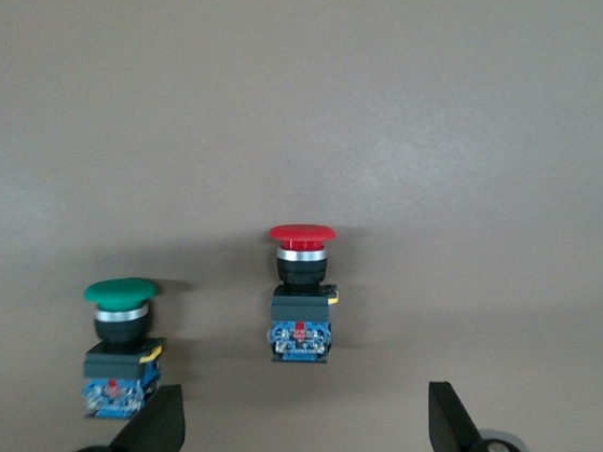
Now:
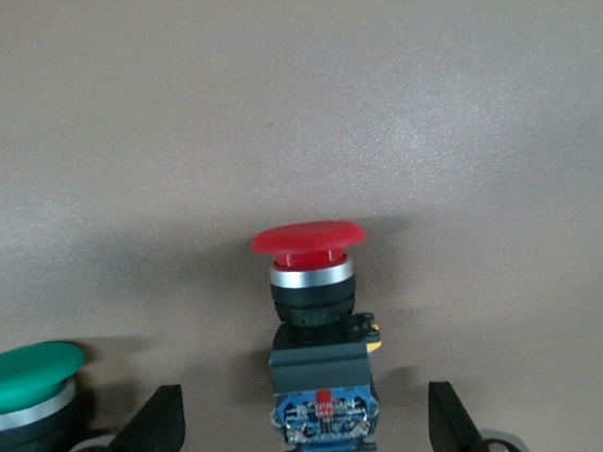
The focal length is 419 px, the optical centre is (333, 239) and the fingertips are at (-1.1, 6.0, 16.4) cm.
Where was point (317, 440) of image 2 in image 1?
[292, 352]
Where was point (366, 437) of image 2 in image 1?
[321, 355]
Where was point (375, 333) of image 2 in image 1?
[334, 294]
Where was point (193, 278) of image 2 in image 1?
[227, 250]
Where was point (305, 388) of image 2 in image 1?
[289, 319]
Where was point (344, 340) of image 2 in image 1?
[315, 294]
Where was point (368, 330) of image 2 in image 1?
[330, 292]
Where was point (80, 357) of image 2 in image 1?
[153, 290]
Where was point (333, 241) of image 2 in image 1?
[318, 236]
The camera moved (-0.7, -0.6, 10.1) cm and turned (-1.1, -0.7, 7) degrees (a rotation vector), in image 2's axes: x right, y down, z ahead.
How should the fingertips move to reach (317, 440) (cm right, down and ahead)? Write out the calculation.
In image 1: (292, 352)
Lens distortion: small
With the camera's turn undone = (292, 352) rotated by (1.1, 0.7, -7) degrees = (311, 347)
Disparity in y = 347 - 440 = -93 px
Pixels from centre = 347 - 239 = 108 px
Depth = (focal length · move down - pixels from centre · move ahead) / disparity = (419 · (-0.6) - 108 · 10.1) / (-93) = (-251.4 - 1090.8) / (-93) = -1342.2 / (-93) = 14.4 cm
Right of the camera = (x - centre x) · depth / focal length = (317 - 333) · 14.4 / 419 = -0.5 cm
Down from the camera = (y - centre y) · depth / focal length = (440 - 239) · 14.4 / 419 = 6.9 cm
From the fingertips = (right, down, depth) - fingertips = (-0.5, 6.9, 14.4) - (-1.1, 6.0, 16.4) = (0.6, 0.9, -2.0) cm
If I closed now, would that point be between the fingertips? yes
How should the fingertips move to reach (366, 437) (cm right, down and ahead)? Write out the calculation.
In image 1: (321, 355)
Lens distortion: small
With the camera's turn undone = (321, 355) rotated by (1.1, 0.7, -7) degrees = (340, 347)
Disparity in y = 347 - 437 = -90 px
Pixels from centre = 347 - 239 = 108 px
Depth = (focal length · move down - pixels from centre · move ahead) / disparity = (419 · (-0.6) - 108 · 10.1) / (-90) = (-251.4 - 1090.8) / (-90) = -1342.2 / (-90) = 14.9 cm
Right of the camera = (x - centre x) · depth / focal length = (366 - 333) · 14.9 / 419 = 1.2 cm
Down from the camera = (y - centre y) · depth / focal length = (437 - 239) · 14.9 / 419 = 7.0 cm
From the fingertips = (right, down, depth) - fingertips = (1.2, 7.0, 14.9) - (-1.1, 6.0, 16.4) = (2.3, 1.0, -1.5) cm
If I closed now, would that point be between the fingertips? maybe
